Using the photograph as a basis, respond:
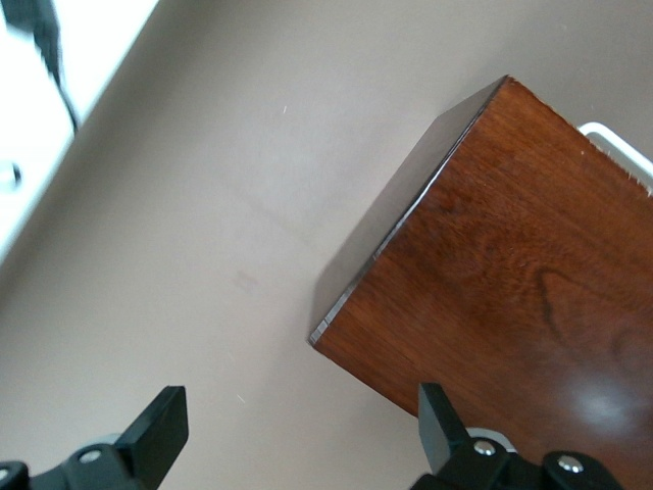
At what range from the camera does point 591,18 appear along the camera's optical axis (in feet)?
1.555

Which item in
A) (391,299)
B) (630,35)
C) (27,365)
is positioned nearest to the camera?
(391,299)

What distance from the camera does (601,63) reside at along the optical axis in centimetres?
48.2

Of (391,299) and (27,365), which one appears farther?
(27,365)

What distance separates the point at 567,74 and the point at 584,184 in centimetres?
26.7

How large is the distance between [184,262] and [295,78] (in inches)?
10.94

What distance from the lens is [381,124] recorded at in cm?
49.7

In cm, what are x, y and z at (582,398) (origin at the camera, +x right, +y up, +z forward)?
(21.2, -12.5, 32.9)

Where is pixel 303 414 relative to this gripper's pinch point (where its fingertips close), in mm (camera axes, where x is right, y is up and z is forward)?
(-27, -172, 395)

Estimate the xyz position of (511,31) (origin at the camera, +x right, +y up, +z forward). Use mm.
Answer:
(222, 266, 477)

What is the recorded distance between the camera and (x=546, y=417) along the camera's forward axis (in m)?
0.331

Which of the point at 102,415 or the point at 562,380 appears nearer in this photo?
the point at 562,380

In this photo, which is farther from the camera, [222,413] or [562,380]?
[222,413]

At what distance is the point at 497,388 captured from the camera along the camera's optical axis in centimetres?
32.7

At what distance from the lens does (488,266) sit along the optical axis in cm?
31.1

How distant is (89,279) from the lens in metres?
0.529

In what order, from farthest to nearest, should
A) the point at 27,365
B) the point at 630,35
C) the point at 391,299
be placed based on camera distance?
1. the point at 27,365
2. the point at 630,35
3. the point at 391,299

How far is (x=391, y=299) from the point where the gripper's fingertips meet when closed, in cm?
16.3

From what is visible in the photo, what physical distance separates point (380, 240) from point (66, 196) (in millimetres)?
435

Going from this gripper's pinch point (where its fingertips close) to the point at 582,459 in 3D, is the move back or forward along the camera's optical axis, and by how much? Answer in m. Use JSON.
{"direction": "back", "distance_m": 0.066}

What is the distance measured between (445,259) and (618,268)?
13.9 centimetres

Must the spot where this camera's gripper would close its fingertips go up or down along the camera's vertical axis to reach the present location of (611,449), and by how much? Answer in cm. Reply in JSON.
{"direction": "down", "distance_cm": 10.9}

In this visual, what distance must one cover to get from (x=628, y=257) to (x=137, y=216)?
20.96 inches

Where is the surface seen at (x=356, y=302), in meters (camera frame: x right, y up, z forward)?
(0.021, -0.042, 0.315)

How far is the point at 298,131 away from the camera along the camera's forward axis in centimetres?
49.9

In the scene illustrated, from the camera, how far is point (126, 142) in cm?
50.1

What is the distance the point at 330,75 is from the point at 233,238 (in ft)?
0.789
